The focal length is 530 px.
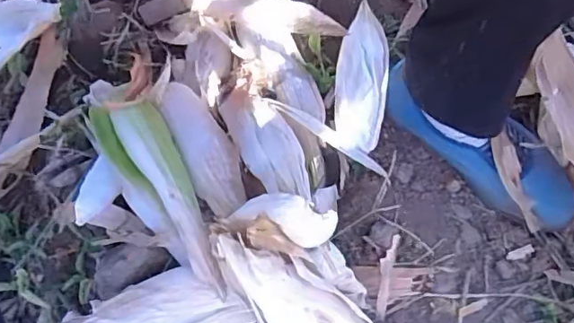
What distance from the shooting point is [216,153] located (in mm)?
523

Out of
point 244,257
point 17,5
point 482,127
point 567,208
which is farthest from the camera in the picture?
point 17,5

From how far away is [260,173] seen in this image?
19.58 inches

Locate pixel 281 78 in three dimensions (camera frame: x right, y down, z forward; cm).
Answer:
(-0.6, -8.9, 57.7)

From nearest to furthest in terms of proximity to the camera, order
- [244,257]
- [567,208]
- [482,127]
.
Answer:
[244,257], [482,127], [567,208]

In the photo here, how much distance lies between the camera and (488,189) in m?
0.57

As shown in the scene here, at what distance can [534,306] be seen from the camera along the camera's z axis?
54.4 centimetres

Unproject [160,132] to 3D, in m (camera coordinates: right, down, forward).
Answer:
(-0.124, -0.028, 0.522)

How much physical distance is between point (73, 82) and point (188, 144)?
20.3 centimetres

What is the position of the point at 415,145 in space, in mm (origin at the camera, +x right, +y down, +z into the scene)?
(143, -17, 593)

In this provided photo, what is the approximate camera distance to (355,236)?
0.56 metres

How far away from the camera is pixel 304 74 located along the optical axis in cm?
57.3

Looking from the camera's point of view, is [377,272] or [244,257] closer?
[244,257]

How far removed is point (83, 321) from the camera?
0.47 metres

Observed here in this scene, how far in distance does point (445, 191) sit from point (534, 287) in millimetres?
135

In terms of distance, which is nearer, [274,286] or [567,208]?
[274,286]

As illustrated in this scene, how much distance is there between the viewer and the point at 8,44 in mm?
615

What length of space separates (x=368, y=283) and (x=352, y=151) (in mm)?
138

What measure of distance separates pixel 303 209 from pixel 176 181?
0.492 feet

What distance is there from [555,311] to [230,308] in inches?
13.02

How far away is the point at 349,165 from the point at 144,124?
0.713 ft

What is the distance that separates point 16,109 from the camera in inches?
25.41

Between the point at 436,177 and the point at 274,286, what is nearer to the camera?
the point at 274,286
